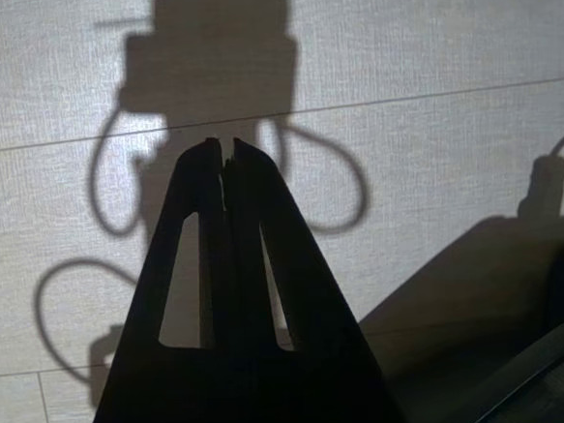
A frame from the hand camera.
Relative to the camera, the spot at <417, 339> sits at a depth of 58.6 cm.
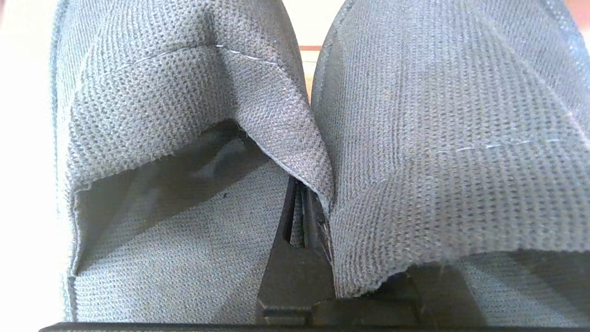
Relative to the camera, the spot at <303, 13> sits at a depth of 39.3 cm.
